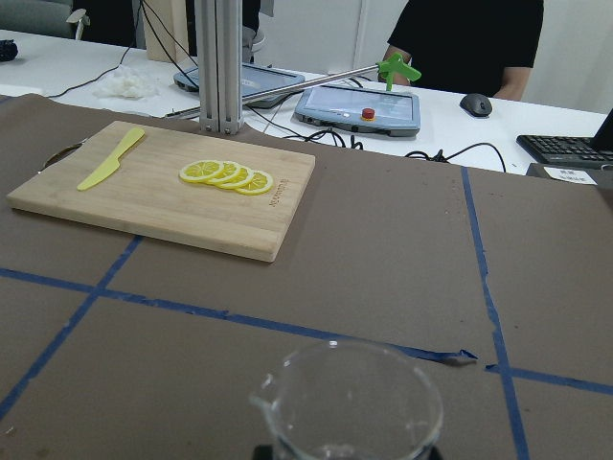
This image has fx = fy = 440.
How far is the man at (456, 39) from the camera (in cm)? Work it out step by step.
Physical size ≈ 48.5 cm
Endpoints: (392, 31), (536, 51)
Size in pixels = √((536 - 392)² + (51 - 31)²) = 145 px
Depth = focal length · physical size / size in pixels = 440 · 48.5 / 145 = 147.2 cm
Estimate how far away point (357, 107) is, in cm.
107.8
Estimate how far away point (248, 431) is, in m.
0.337
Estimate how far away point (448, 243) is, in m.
0.550
